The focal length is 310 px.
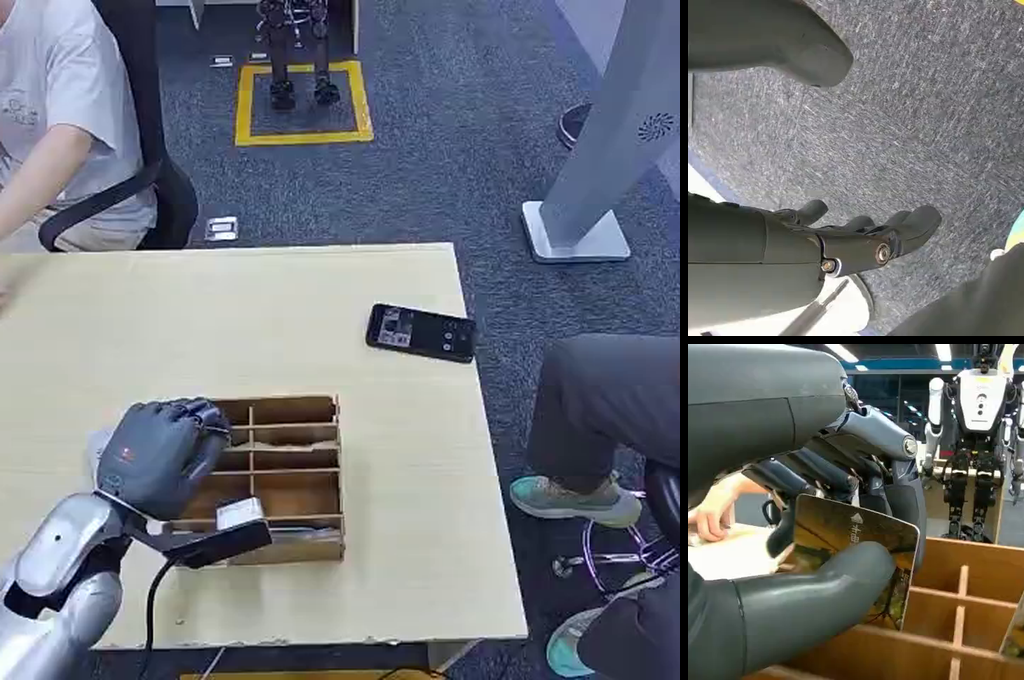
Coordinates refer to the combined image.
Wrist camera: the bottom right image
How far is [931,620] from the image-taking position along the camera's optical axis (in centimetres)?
12.6

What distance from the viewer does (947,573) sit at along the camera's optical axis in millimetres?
145

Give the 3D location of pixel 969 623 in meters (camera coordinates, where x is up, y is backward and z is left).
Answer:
(-0.046, -0.120, -0.046)

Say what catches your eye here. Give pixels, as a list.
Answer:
- card (878, 532)

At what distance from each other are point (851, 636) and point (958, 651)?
39mm

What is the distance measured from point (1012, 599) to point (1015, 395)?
1.93 metres

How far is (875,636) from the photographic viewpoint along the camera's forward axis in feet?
0.37

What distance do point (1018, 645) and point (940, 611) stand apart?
35mm

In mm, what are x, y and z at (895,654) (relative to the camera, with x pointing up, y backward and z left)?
(-52, -110, -15)

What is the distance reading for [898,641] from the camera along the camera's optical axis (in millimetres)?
108

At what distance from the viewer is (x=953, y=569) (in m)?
0.14

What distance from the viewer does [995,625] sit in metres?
0.12

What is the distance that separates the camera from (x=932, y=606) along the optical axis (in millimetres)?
125

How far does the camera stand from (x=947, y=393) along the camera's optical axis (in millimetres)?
1762
